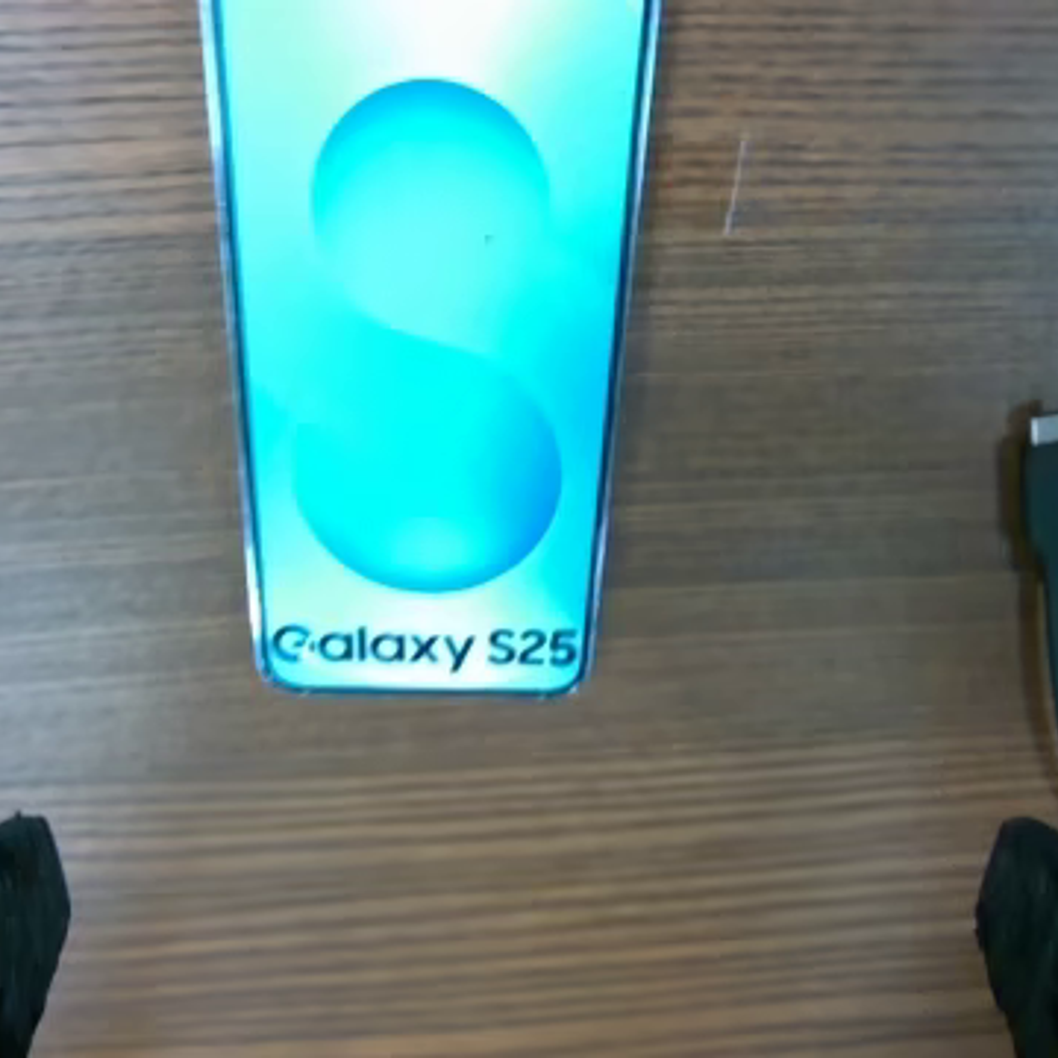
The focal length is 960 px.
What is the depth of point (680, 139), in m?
0.17
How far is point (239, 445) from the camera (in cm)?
18.8
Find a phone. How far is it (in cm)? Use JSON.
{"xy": [430, 121], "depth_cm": 16.0}
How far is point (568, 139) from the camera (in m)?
0.16
